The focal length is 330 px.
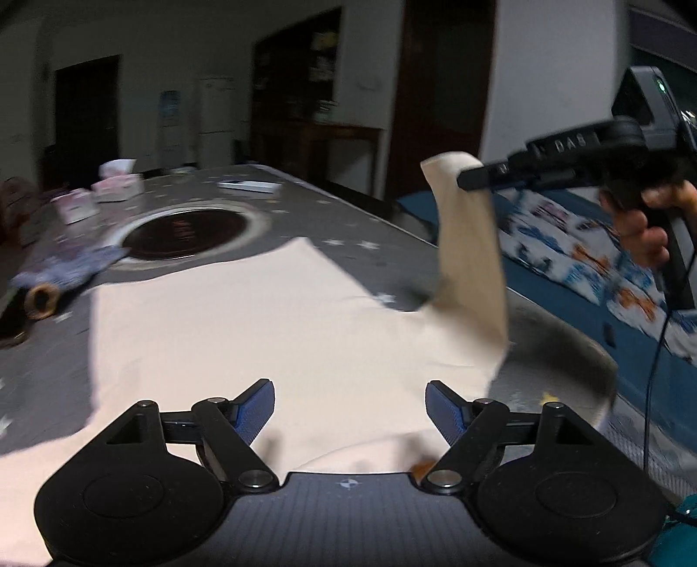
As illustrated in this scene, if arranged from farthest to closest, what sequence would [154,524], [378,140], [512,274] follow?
1. [378,140]
2. [512,274]
3. [154,524]

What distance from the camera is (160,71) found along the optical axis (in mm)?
2999

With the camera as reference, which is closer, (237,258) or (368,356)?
(368,356)

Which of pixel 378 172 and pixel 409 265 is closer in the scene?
pixel 409 265

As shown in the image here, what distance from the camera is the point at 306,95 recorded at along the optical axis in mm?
3124

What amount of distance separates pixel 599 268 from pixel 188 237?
5.057 feet

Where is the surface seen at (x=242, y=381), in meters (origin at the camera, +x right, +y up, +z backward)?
(-0.080, -0.055, -0.225)

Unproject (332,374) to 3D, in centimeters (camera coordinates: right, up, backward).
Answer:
(-1.4, -5.2, -24.3)

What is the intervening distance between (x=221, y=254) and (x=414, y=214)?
1022 millimetres

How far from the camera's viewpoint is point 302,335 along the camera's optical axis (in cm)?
27.8

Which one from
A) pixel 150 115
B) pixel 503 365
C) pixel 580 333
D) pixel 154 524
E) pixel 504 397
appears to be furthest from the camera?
pixel 150 115

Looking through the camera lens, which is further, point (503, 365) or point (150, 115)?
point (150, 115)

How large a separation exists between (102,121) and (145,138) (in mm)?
765

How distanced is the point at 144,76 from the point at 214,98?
1193 millimetres

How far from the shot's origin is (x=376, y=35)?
201.5cm

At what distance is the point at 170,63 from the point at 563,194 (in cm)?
484.3

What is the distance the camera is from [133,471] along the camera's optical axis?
5.0 cm

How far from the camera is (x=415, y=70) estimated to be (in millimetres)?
1983

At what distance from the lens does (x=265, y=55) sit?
345.6 centimetres

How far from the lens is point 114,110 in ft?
9.569

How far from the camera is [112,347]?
0.228 metres

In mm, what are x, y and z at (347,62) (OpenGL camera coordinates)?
(-28, 2279, -2392)

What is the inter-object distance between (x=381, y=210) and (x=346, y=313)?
2.525 metres
